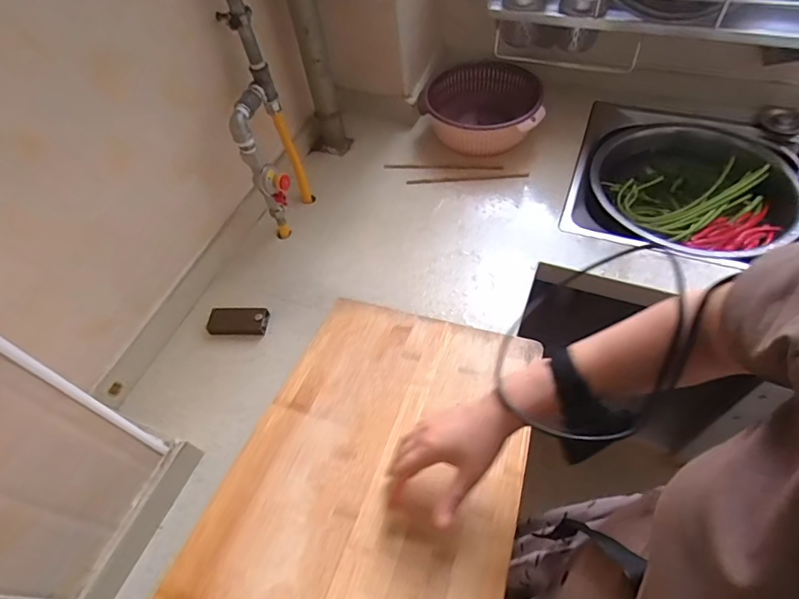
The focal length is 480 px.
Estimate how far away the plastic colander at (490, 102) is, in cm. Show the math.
Edge pixels: (419, 108), (544, 108)
Real size ≈ 26.1 cm
Size in pixels = 544 - 419 = 125 px
Depth = focal length * real size / size in pixels = 480 * 26.1 / 125 = 100.2 cm
